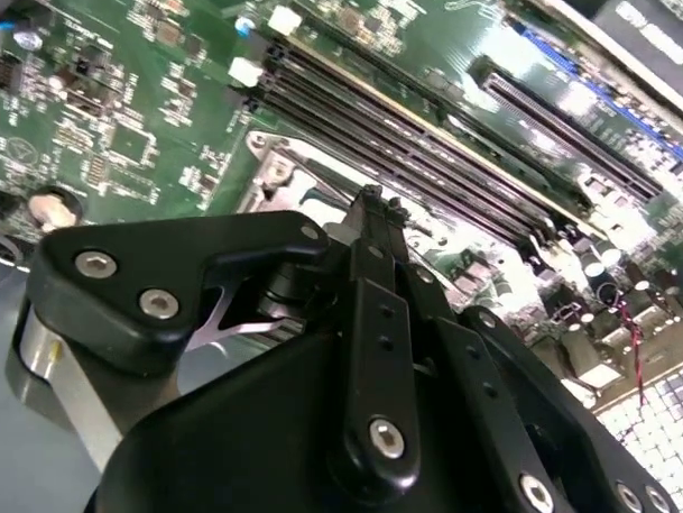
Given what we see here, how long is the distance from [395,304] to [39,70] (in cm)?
16.3

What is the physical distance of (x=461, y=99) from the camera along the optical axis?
0.541ft

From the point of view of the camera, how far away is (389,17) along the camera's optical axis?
148 mm

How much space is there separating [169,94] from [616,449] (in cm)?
17.5

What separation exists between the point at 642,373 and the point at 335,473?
0.21 metres

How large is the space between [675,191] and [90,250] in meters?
0.22

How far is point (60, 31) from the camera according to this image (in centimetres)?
15.4

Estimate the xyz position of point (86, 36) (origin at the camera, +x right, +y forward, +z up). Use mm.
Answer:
(-91, 155, 78)

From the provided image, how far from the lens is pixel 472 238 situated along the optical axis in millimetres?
205

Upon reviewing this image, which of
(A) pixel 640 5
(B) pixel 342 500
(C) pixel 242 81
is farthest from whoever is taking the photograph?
(C) pixel 242 81

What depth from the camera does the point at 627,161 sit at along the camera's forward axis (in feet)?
0.57

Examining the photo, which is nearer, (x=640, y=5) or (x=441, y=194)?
(x=640, y=5)

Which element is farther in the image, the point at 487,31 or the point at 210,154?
the point at 210,154

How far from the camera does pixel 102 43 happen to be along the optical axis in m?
0.16

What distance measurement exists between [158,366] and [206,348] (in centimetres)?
18.0

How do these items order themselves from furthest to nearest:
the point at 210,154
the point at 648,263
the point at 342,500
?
the point at 648,263
the point at 210,154
the point at 342,500

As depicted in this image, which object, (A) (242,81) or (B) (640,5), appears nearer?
(B) (640,5)

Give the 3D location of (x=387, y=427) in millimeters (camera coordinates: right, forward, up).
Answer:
(7, 65, -25)

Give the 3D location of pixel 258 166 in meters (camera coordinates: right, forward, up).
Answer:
(-0.034, 0.184, 0.037)

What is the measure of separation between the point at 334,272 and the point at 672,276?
186 millimetres

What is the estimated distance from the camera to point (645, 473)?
0.09m

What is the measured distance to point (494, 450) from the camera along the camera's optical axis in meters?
0.07

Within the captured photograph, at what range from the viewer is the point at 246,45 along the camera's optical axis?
0.458 ft
